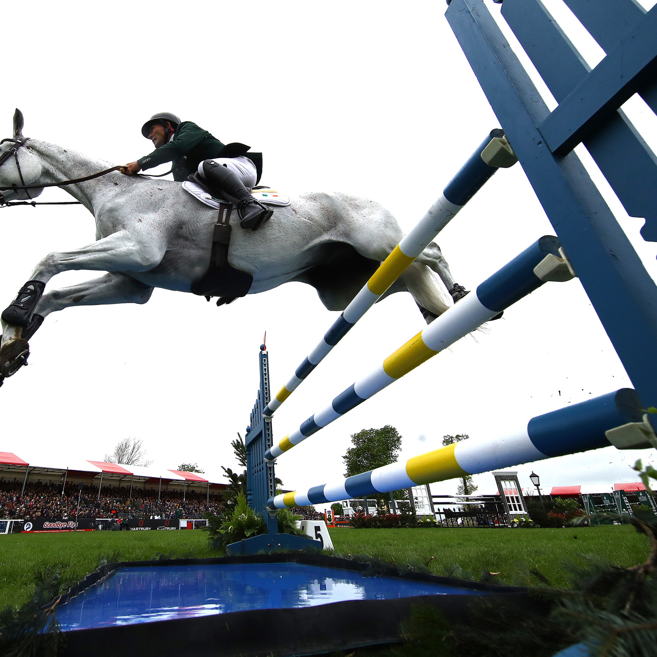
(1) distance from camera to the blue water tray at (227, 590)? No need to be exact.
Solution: approx. 2.6 metres
